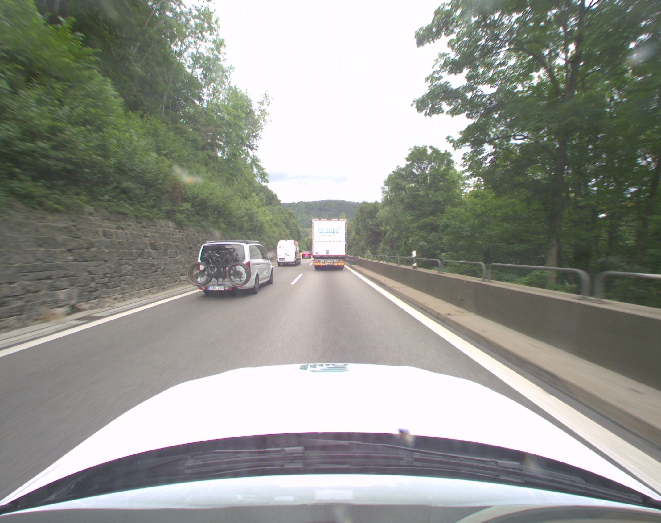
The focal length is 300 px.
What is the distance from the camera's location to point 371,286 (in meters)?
12.6

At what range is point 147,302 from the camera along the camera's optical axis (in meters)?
8.81

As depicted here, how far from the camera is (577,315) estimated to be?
3992 mm

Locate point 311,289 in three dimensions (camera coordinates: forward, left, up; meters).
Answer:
(11.93, 0.77, -1.07)

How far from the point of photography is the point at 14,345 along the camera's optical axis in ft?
15.6

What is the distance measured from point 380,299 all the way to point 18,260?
28.9 ft

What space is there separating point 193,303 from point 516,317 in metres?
7.57

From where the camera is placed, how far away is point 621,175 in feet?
39.3

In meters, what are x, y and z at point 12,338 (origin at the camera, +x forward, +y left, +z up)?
(5.22, 5.71, -1.36)

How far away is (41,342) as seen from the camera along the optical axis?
16.4ft

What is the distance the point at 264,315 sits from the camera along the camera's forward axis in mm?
7120

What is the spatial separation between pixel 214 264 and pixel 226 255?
47 cm

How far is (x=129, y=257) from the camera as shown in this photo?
9534 millimetres

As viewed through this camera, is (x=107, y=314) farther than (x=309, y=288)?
No

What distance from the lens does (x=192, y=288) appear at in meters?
8.43

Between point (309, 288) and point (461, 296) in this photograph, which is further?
point (309, 288)

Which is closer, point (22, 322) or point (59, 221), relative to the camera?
point (22, 322)

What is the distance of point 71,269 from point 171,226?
6050 mm

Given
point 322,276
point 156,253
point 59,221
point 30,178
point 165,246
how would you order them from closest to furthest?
point 30,178
point 59,221
point 156,253
point 165,246
point 322,276

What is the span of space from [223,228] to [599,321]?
18.7 meters

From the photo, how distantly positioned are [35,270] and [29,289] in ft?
1.52

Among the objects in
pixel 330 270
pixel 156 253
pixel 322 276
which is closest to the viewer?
pixel 156 253

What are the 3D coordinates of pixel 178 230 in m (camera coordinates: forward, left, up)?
(13.64, 7.08, 1.45)
